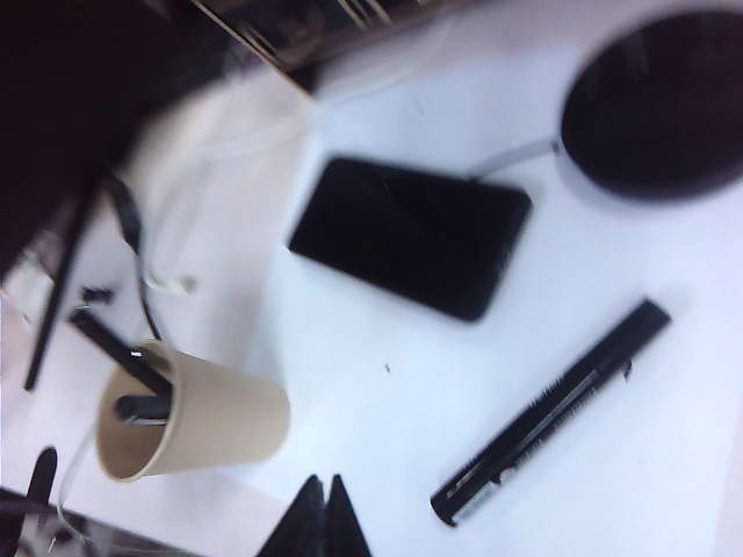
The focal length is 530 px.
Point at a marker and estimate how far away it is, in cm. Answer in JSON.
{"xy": [552, 411], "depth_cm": 23.7}
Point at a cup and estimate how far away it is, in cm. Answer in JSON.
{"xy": [192, 424], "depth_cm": 27.8}
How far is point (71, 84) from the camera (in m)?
0.48
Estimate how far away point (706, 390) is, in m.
0.22
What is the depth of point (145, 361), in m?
0.31
